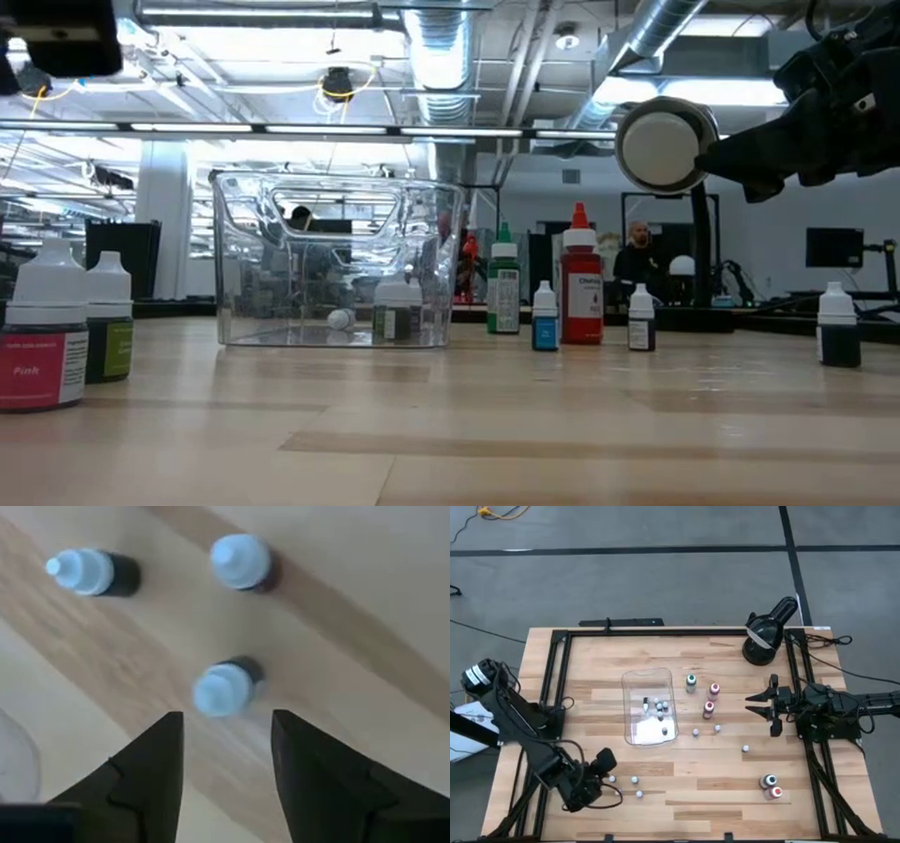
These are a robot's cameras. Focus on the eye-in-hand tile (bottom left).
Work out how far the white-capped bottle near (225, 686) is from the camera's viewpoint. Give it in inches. About 5.3 inches.
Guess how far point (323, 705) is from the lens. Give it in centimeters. About 16.4 centimeters.
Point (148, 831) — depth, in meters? About 0.062 meters.
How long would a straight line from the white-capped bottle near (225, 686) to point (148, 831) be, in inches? About 3.0 inches.
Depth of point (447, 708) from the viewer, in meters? About 0.151 meters.
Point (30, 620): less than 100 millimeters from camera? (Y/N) N.
